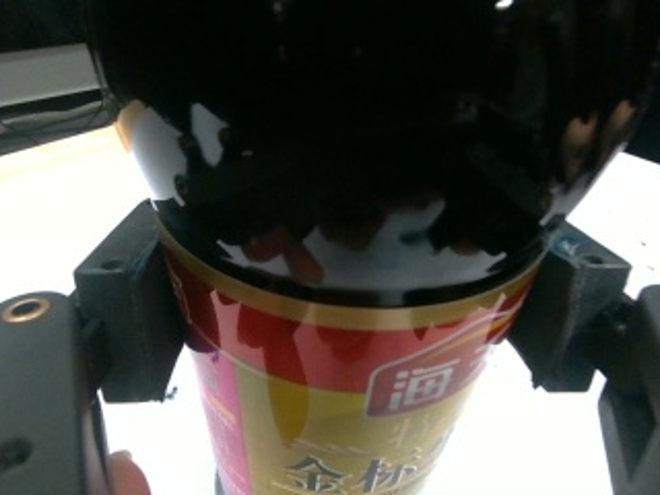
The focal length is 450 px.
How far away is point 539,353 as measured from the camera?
93mm

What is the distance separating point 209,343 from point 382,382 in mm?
31

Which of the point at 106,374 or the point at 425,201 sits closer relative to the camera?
the point at 425,201

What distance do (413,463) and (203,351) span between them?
1.96 inches

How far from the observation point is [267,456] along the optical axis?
0.09 meters

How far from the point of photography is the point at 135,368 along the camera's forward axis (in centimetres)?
8.3

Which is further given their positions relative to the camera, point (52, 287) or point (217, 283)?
point (52, 287)

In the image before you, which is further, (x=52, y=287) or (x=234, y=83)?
(x=52, y=287)

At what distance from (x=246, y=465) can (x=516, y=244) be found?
0.07 meters

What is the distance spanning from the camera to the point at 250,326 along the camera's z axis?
7.0cm

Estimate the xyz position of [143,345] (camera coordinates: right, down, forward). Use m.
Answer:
(-0.035, 0.018, 0.081)

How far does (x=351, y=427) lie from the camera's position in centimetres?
8.1

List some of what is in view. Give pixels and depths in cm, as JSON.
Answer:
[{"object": "soy sauce bottle", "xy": [339, 310], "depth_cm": 6.5}]

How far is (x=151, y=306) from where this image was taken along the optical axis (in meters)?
0.08

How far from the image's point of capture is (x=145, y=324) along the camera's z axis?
0.265 feet

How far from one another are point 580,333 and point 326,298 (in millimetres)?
54

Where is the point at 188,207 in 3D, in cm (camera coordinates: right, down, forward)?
(-1.9, -0.6, 6.1)

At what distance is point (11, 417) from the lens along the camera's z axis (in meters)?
0.05
